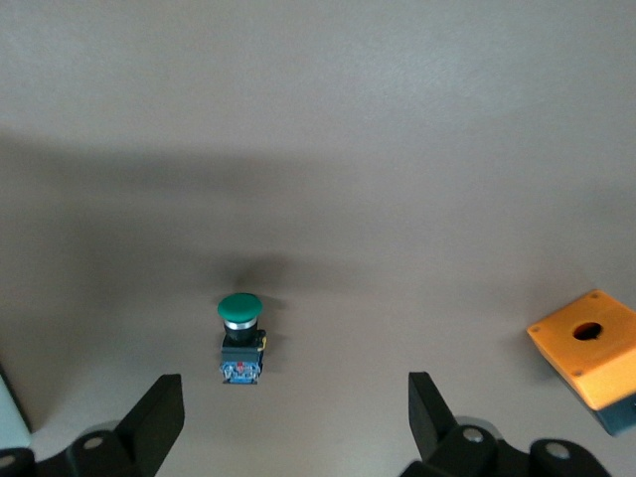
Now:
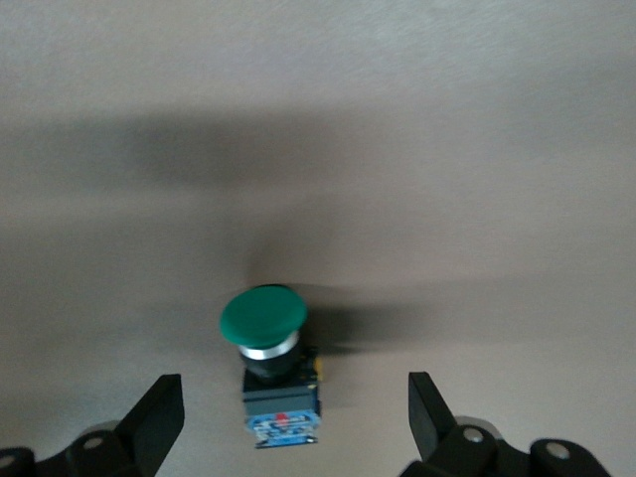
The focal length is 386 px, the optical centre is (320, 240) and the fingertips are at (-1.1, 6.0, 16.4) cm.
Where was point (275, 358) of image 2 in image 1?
[242, 330]
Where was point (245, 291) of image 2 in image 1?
[232, 294]
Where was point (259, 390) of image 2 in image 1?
[230, 346]
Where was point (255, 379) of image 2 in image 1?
[230, 340]
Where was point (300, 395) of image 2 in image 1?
[252, 353]
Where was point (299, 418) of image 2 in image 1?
[249, 367]
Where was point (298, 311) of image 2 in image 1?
[258, 307]
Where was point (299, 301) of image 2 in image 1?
[259, 302]
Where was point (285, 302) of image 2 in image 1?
[252, 302]
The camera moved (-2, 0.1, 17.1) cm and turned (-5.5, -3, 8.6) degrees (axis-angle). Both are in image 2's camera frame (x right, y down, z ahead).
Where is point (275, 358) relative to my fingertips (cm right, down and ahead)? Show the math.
Same point in image 1: (242, 330)
Lens distortion: small
Corrected for the turn = (242, 330) rotated by (5.5, 3, -8.6) degrees = (275, 300)
Parallax in y = 300 − 358 = -58 px
Pixels from centre = 300 − 240 = 60 px
Depth = (focal length × move down − pixels from centre × move ahead) ÷ parallax = (386 × 0.1 − 60 × 17.1) ÷ (-58) = (38.6 − 1026) ÷ (-58) = -987.4 ÷ (-58) = 17.0 cm
Right of the camera = (x − centre x) × depth ÷ focal length = (275 − 320) × 17.0 ÷ 386 = -2.0 cm
Down from the camera = (y − centre y) × depth ÷ focal length = (358 − 240) × 17.0 ÷ 386 = 5.2 cm
From the fingertips = (right, down, depth) − fingertips = (-2.0, 5.2, 17.0) − (-1.1, 6.0, 16.4) = (-0.9, -0.8, 0.6) cm
Would closing now pinch that exact spot? maybe
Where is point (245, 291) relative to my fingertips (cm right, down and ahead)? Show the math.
Same point in image 1: (232, 294)
Lens distortion: small
Corrected for the turn = (232, 294) rotated by (5.5, 3, -8.6) degrees = (260, 267)
Parallax in y = 267 − 291 = -24 px
Pixels from centre = 267 − 240 = 27 px
Depth = (focal length × move down − pixels from centre × move ahead) ÷ parallax = (386 × 0.1 − 27 × 17.1) ÷ (-24) = (38.6 − 461.7) ÷ (-24) = -423.1 ÷ (-24) = 17.6 cm
Right of the camera = (x − centre x) × depth ÷ focal length = (245 − 320) × 17.6 ÷ 386 = -3.4 cm
Down from the camera = (y − centre y) × depth ÷ focal length = (291 − 240) × 17.6 ÷ 386 = 2.3 cm
From the fingertips = (right, down, depth) − fingertips = (-3.4, 2.3, 17.6) − (-1.1, 6.0, 16.4) = (-2.3, -3.7, 1.2) cm
Would closing now pinch that exact spot? no
